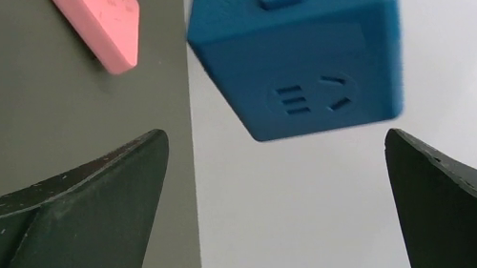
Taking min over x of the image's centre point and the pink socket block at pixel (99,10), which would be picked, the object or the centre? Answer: the object
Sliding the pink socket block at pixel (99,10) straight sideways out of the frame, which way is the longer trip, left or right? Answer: right
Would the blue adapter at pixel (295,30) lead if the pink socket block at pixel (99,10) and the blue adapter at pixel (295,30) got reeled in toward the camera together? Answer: yes
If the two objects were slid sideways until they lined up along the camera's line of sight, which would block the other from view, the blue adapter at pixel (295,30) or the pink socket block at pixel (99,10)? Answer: the blue adapter
